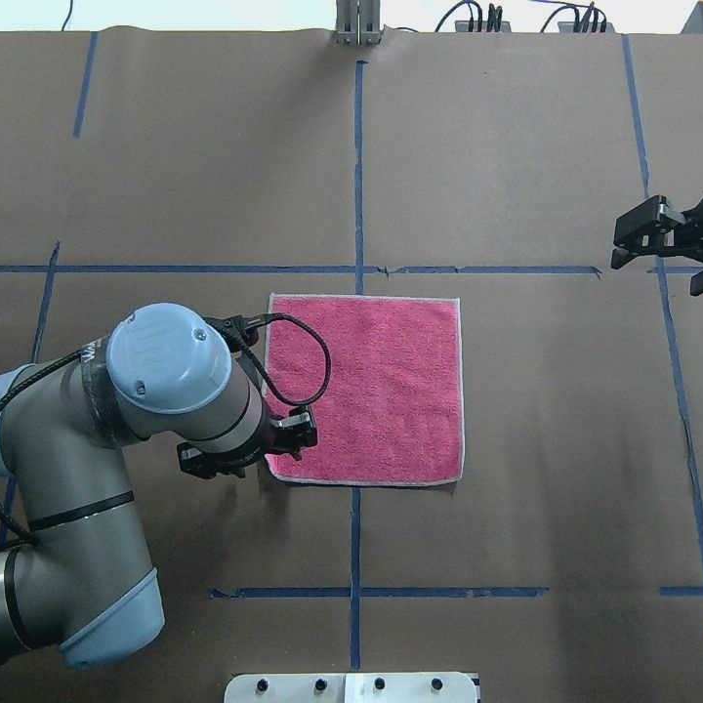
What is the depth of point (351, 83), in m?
1.01
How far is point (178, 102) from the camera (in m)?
0.99
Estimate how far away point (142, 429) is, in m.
0.50
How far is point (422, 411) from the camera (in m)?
0.83
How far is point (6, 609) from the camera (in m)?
0.47
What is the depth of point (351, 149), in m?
0.97
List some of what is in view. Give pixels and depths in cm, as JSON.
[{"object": "pink towel with white hem", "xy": [389, 410], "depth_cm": 82.9}, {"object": "left black braided cable", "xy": [0, 521], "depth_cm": 78.1}, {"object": "aluminium frame post", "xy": [357, 20], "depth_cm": 98.9}]
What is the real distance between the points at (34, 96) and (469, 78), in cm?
63.5
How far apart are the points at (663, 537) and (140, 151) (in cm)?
84.4
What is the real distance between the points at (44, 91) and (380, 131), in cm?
49.2
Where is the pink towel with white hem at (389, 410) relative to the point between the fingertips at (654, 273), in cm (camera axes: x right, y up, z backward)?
-27.1, -15.2, -12.4
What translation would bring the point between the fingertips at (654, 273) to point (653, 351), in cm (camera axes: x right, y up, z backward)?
6.2, -8.1, -15.4
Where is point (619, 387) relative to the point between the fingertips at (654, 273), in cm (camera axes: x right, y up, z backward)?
1.5, -12.4, -14.2
